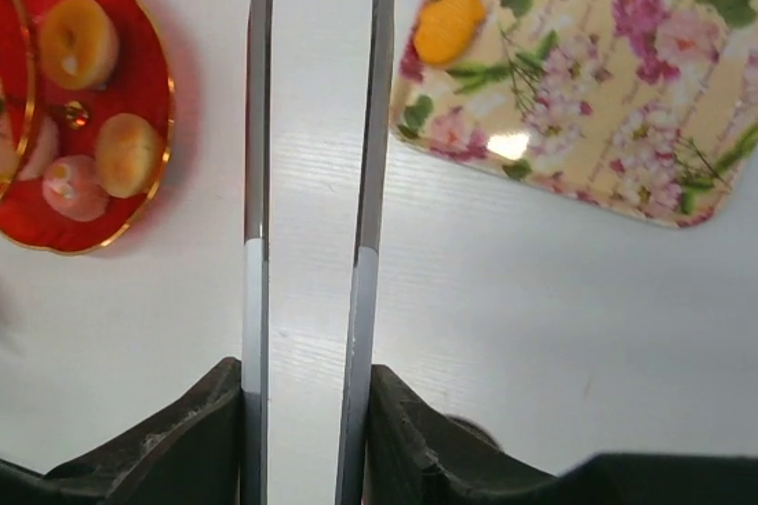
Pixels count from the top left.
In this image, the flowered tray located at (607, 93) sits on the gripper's right.
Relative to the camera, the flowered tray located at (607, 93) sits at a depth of 33.4 centimetres.
